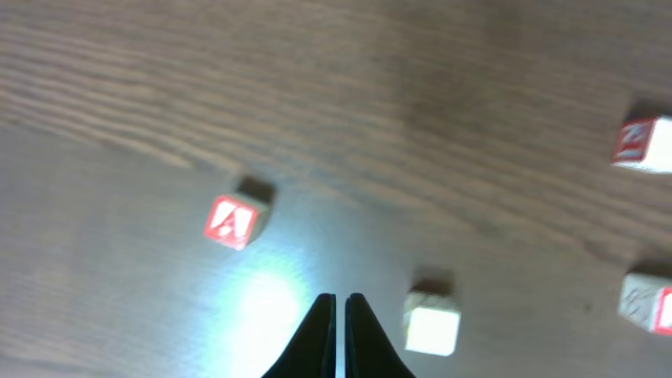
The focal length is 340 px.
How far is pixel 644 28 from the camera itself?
0.238 m

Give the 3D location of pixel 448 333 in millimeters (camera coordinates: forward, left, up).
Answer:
(228, -74, -97)

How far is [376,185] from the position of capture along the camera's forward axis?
256 millimetres

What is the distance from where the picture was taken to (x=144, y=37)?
261 mm

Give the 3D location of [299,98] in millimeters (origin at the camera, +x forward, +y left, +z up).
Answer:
(256, 29, 69)

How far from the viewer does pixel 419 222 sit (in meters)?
0.256

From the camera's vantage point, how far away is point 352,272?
26.1cm

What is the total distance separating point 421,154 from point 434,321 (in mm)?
117

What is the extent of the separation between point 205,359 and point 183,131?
18.3 cm

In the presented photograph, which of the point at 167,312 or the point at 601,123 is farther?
the point at 167,312

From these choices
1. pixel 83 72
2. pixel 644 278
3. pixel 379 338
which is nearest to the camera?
pixel 379 338

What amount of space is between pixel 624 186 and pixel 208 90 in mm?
316

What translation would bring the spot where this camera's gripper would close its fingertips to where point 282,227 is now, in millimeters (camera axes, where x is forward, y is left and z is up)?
(167, 42, 5)

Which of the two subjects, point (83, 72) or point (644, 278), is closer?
point (644, 278)

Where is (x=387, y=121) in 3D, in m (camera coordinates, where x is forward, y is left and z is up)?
(0.253, -0.036, 0.051)

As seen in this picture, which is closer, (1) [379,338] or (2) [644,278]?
(1) [379,338]

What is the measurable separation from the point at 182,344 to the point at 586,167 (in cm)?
33.9

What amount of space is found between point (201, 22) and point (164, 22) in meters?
0.029

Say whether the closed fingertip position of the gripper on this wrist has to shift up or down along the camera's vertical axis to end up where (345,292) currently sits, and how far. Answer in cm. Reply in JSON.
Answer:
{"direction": "down", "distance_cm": 4.5}

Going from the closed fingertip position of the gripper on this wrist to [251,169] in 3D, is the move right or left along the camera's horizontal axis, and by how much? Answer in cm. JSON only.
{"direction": "left", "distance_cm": 6.6}

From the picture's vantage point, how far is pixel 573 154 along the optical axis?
24.6 cm

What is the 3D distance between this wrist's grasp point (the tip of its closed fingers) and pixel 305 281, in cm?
17.5

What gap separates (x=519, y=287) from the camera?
254 mm

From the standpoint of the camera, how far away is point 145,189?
10.54 inches

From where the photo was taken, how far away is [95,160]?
0.269 metres

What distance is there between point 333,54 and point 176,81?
0.122 m

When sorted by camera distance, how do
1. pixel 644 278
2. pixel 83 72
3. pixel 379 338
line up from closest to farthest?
pixel 379 338
pixel 644 278
pixel 83 72
